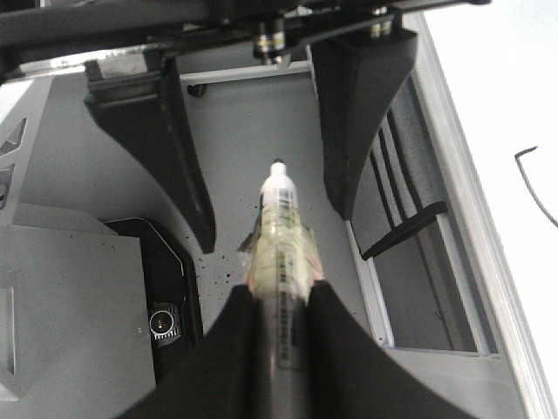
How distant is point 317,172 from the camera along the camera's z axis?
120.4cm

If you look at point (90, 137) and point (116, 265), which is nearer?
point (116, 265)

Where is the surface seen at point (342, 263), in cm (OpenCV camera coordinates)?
(15.7, 16.6, 112.6)

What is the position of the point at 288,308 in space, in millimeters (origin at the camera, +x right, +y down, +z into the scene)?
(1, 26, 103)

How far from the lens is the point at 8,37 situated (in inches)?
4.30

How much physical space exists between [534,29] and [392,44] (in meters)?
0.22

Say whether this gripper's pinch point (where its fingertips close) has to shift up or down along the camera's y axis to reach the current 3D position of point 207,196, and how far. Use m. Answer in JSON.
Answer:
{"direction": "up", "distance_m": 0.033}

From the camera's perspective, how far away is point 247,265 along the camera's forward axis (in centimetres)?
13.2

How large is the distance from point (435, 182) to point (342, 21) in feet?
1.09

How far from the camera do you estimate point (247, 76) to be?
47.83 inches

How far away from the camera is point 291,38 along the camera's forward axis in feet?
0.39

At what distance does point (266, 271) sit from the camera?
0.12 metres

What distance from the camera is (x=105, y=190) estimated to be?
1159mm

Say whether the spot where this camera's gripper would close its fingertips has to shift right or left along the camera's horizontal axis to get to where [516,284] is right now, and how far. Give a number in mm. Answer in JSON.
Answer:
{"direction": "right", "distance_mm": 153}

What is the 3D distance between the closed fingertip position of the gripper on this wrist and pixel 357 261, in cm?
61.1

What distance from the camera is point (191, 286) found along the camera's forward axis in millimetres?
1030

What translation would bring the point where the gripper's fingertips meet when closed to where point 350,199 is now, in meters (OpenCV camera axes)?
(0.025, -0.032, 0.044)

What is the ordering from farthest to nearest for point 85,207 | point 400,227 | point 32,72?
point 85,207 > point 400,227 > point 32,72

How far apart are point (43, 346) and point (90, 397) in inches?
4.83

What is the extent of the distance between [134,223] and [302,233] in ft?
3.07

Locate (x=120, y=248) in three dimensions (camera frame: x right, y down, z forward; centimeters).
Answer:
(-31.2, 9.3, 82.7)

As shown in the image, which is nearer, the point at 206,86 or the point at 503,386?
the point at 503,386

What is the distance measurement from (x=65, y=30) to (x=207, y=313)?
3.367 ft

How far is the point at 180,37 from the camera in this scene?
0.395 ft

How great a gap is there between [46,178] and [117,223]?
31.6cm

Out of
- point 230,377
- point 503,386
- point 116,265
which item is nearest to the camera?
point 230,377

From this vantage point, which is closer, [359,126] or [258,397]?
[258,397]
